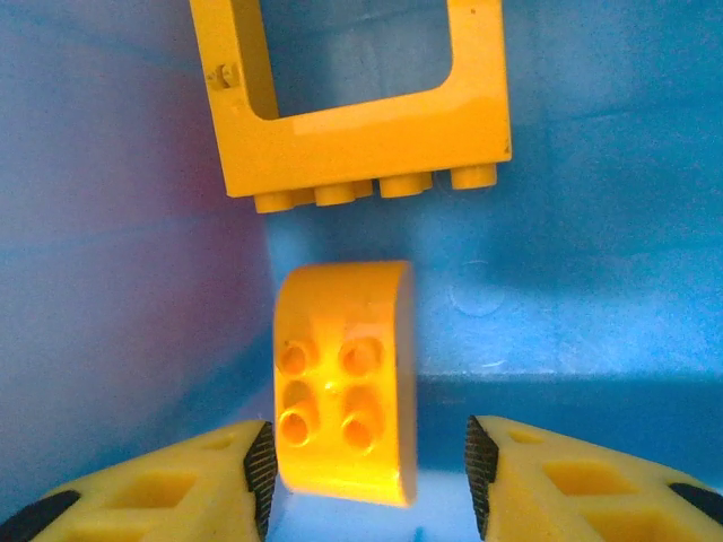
is the blue bin located at x=599, y=271 left or right of the yellow brick located at x=345, y=378 in this picture?

Right.

The direction from the yellow brick located at x=345, y=378 to the blue bin located at x=599, y=271 in the image: down or up?

Up.

